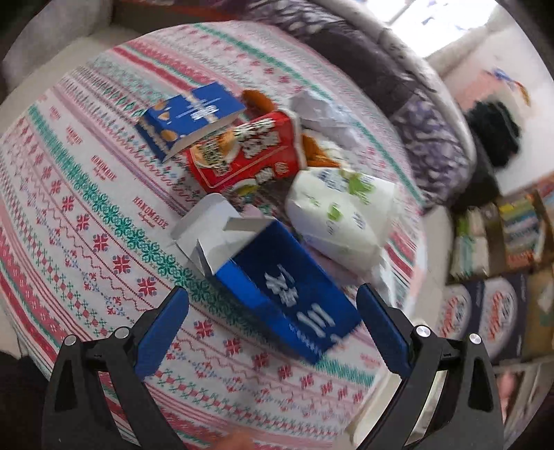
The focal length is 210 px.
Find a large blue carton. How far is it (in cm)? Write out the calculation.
Location: (255, 257)
Endpoints: (240, 302), (298, 243)
Size in pixels = √((298 − 240)² + (302 − 243)²) = 83 px
True size ≈ 5.4 cm
Distance = focal length × true size / size in pixels = 210 × 5.4 / 83 = 13.7 cm
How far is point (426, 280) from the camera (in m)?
0.715
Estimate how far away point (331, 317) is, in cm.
13.9
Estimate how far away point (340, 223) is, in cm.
14.8
